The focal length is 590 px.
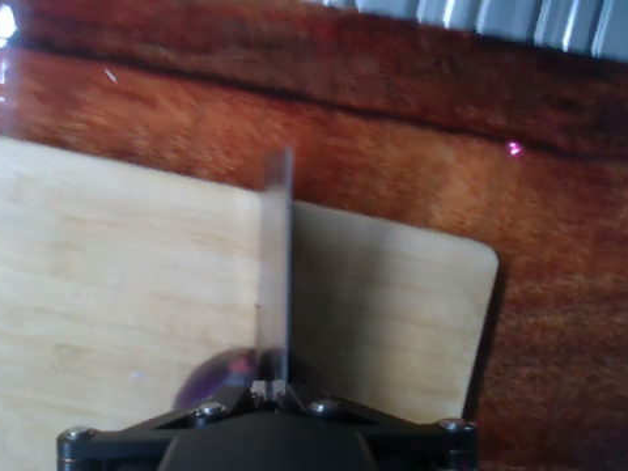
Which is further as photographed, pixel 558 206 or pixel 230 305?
pixel 558 206

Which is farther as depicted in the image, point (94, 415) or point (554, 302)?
point (554, 302)

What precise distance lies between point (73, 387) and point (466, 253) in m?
0.263

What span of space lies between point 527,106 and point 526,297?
0.126 metres

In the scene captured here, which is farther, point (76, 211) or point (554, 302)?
point (554, 302)

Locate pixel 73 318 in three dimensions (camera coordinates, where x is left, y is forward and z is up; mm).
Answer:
(150, 364, -52)

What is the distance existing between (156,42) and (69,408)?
0.786ft

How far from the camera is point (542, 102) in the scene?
39.8 cm

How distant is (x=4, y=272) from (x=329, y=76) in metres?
0.239

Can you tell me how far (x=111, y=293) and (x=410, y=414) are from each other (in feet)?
0.673

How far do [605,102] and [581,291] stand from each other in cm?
12.5

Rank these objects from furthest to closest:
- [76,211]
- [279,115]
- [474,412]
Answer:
[474,412] → [279,115] → [76,211]

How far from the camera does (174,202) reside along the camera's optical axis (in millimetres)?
364

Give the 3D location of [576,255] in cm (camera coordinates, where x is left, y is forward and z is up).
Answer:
(-17.4, 40.6, -1.3)

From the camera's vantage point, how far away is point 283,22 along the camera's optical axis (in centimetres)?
38.0

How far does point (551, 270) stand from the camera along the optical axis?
15.97 inches

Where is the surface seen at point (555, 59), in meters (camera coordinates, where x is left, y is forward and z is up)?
(-0.157, 0.396, 0.115)

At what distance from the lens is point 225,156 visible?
38.2 cm

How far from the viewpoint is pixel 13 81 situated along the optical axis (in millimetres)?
367

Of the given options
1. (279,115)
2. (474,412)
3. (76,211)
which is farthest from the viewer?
(474,412)

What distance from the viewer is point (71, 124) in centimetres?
37.2

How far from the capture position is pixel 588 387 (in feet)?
1.357

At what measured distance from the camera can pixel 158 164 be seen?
1.241 ft
